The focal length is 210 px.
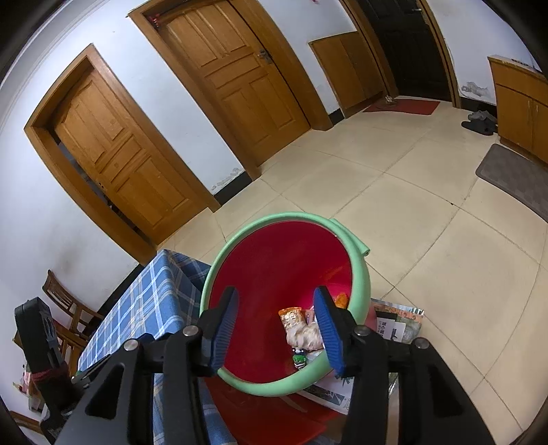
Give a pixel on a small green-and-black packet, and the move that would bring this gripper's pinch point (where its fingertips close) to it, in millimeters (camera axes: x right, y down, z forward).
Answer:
(300, 361), offset (46, 195, 215)

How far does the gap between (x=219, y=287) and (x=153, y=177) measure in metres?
1.799

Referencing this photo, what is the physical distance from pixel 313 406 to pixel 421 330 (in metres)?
0.428

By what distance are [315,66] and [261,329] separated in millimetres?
2101

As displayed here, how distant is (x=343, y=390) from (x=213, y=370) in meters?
0.372

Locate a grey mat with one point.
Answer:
[514,178]

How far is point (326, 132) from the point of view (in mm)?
1799

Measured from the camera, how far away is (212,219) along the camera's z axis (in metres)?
1.739

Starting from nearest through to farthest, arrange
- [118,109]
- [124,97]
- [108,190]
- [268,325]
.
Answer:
[268,325] → [124,97] → [118,109] → [108,190]

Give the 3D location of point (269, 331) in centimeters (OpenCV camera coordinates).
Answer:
(-1.1, 18.9, 39.8)

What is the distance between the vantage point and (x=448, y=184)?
0.758 m

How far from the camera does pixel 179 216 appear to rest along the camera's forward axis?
194.5 centimetres

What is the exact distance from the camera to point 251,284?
0.372m

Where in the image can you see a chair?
(65, 308)

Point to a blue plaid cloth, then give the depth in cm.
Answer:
[147,308], 32.1 cm

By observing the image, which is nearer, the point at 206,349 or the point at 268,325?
the point at 206,349

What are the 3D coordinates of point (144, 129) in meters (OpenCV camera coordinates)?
(-1.001, -0.831, 1.229)

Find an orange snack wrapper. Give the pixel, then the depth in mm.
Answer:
(291, 317), 404 mm

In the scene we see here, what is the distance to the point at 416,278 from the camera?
621mm

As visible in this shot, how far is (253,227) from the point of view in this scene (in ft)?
1.070

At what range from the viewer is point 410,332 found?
0.312 meters

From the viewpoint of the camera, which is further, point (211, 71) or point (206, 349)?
point (211, 71)
